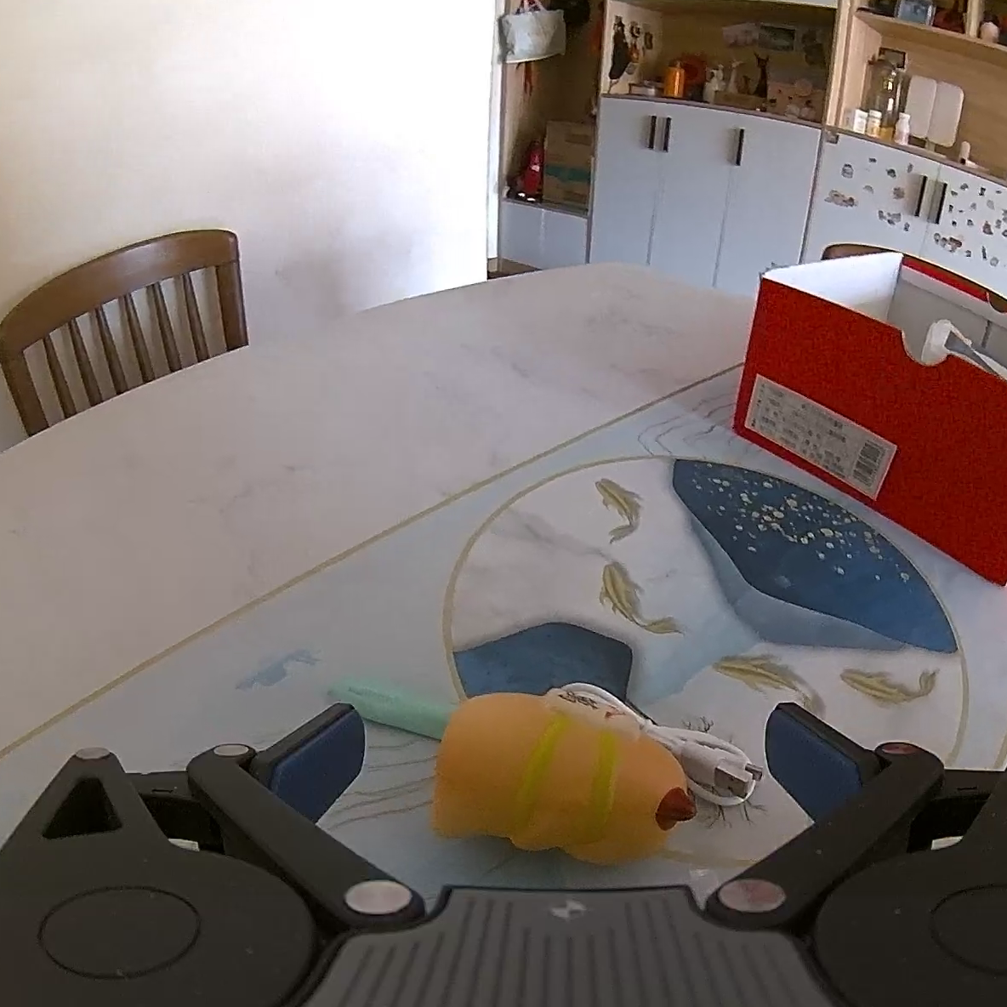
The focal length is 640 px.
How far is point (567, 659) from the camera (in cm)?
25.6
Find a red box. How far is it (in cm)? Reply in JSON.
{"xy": [896, 450], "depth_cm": 32.3}
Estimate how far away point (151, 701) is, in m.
0.220
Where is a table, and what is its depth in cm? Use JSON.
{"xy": [231, 466], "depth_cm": 34.5}
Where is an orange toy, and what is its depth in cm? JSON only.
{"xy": [560, 791], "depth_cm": 16.8}
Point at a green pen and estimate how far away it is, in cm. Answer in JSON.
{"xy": [390, 705], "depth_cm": 22.9}
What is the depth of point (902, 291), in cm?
50.0
